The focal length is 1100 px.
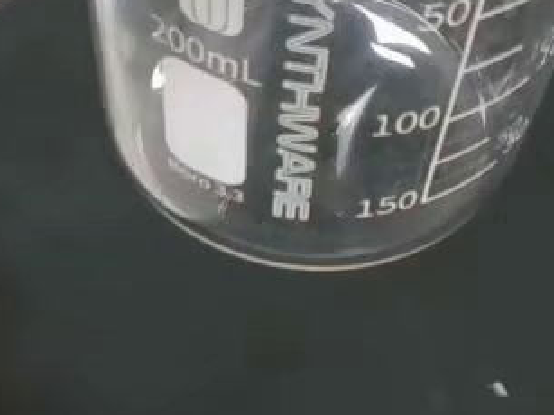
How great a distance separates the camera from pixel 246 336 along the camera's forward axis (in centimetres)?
30.2

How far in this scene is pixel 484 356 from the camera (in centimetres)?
30.1

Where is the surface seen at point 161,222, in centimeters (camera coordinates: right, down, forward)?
(-3.4, 0.5, 32.5)

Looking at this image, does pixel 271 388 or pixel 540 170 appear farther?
pixel 540 170

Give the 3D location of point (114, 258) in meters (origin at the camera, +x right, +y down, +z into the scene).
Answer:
(-0.047, 0.015, 0.316)

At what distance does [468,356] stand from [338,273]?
0.141 feet

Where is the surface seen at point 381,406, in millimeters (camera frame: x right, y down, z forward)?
(27, 52, 291)

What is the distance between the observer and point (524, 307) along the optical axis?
12.27 inches

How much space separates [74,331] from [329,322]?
7.0 centimetres

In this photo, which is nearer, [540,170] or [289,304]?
[289,304]

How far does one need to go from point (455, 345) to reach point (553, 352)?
0.03m

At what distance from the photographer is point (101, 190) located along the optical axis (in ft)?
1.09

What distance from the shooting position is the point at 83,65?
36.4 centimetres

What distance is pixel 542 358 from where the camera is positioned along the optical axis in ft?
0.99

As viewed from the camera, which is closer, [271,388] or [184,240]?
[271,388]

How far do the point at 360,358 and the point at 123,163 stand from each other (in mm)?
96

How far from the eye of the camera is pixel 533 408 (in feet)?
0.96

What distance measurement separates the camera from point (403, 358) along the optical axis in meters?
0.30

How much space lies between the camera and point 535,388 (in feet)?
0.97

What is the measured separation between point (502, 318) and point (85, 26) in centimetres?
17.2
